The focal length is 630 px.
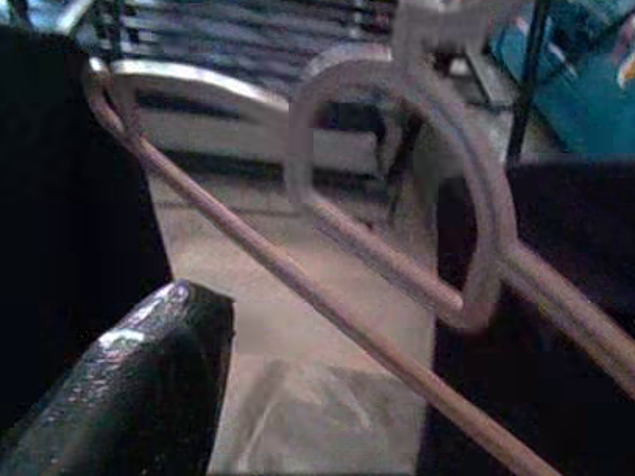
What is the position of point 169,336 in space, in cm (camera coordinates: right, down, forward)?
(-1.8, 1.2, 7.9)

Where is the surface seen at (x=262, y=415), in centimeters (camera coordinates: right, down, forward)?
(-8.2, 27.1, 96.7)

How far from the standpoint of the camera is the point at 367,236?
21.8cm

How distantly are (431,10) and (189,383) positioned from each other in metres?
0.111

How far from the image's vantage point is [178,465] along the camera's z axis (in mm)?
78

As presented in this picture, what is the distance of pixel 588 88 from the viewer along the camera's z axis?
809 mm

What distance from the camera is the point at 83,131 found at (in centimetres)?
30.5

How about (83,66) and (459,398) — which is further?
(83,66)

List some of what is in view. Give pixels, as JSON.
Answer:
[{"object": "pale pink hanger", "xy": [420, 239]}]

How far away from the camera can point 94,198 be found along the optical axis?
32.1 centimetres

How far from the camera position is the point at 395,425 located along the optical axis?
973mm

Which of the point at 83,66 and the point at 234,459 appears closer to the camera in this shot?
the point at 83,66

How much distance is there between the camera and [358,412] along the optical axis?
986 millimetres

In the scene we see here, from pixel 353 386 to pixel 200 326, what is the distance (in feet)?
3.182

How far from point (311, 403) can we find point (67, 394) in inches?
37.60

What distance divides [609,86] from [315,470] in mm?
655

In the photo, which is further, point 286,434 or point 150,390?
point 286,434

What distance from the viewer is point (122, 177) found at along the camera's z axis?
12.78 inches
